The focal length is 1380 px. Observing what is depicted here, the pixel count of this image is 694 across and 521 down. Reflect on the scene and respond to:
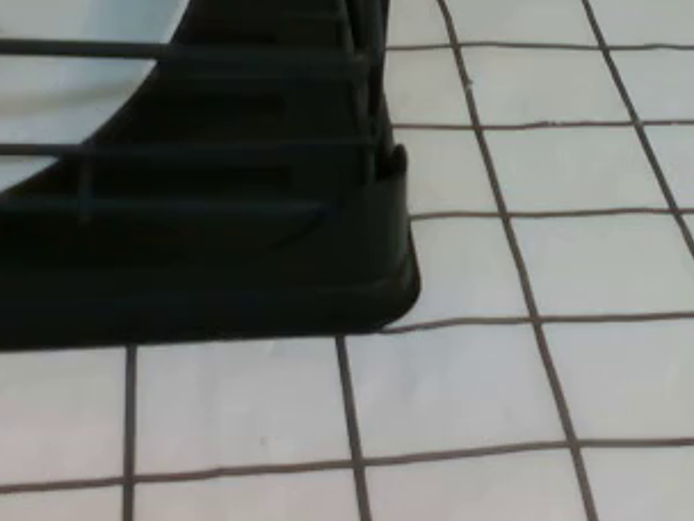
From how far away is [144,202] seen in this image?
0.291 m

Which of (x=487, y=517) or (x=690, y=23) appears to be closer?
(x=487, y=517)

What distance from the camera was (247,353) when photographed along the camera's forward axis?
29.1cm

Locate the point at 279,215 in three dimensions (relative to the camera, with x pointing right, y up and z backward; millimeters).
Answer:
(-15, 10, -298)

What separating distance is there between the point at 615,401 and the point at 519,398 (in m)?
0.020

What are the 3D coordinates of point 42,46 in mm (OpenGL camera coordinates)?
(-58, 41, -266)

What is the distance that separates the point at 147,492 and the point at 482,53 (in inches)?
6.56

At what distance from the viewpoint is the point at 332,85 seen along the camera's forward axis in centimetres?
34.3

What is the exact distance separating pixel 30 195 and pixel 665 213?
0.487ft

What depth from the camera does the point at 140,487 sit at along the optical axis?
0.266 metres

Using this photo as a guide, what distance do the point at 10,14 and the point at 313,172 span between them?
0.074 metres

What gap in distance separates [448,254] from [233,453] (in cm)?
7.4

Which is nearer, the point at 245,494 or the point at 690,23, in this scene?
the point at 245,494

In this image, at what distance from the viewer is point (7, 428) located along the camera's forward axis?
0.275 metres

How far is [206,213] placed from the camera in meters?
0.295

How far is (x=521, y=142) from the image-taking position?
1.142ft

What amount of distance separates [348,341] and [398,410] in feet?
0.068

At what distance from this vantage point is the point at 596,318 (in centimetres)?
30.5

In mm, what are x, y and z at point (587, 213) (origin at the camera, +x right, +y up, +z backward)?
(58, 11, -330)

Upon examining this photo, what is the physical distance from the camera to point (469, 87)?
36.4cm
